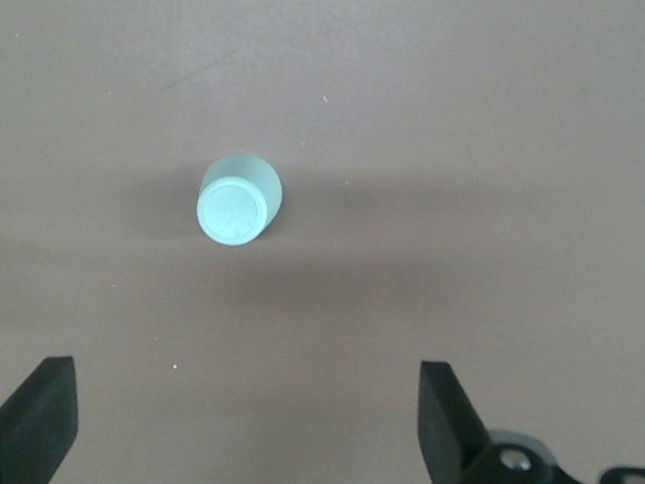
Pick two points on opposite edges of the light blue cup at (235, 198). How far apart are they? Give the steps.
Actual size ≈ 6.3 cm
Edge pixels: (204, 183), (273, 217)
Size in pixels = √((273 - 204)² + (217 - 183)²) = 77 px
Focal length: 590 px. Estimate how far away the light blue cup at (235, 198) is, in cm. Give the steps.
Distance from the camera = focal length × actual size / size in pixels = 590 × 6.3 / 77 = 48.3 cm
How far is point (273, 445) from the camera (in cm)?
58.0
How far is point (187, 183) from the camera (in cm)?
54.7
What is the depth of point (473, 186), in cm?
54.4
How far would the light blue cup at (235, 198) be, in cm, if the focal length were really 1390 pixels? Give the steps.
Distance from the camera = focal length × actual size / size in pixels = 1390 × 6.3 / 77 = 113.7 cm
